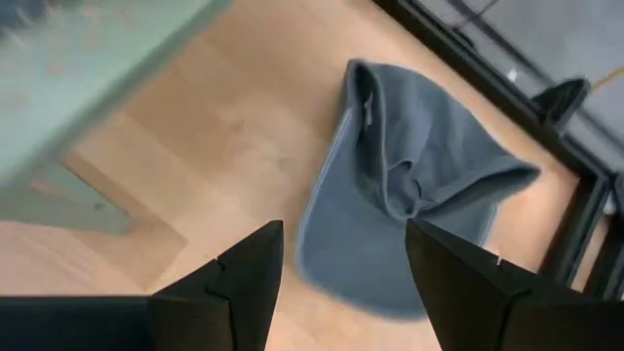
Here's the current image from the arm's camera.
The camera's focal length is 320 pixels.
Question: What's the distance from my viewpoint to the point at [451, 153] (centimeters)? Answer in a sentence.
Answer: The range from the camera to the point at [451, 153] is 30.2 cm.

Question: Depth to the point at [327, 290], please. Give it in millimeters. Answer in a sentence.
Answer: From where the picture was taken, the point at [327, 290] is about 269 mm away.

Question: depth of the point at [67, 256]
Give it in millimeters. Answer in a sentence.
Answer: The point at [67, 256] sits 238 mm from the camera.

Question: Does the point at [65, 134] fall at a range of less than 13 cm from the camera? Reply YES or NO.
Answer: NO.

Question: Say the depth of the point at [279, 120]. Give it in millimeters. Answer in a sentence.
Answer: The point at [279, 120] appears at a camera distance of 295 mm.

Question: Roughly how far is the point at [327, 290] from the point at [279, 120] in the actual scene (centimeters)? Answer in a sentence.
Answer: The distance of the point at [327, 290] from the point at [279, 120] is about 15.8 cm.

